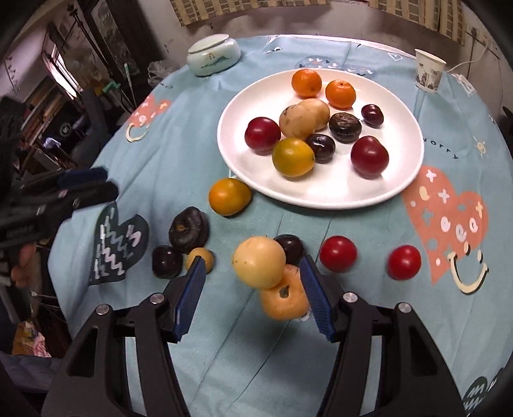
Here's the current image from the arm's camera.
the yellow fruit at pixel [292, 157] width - 40 mm
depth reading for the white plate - 186 mm
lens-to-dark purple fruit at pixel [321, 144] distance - 183 mm
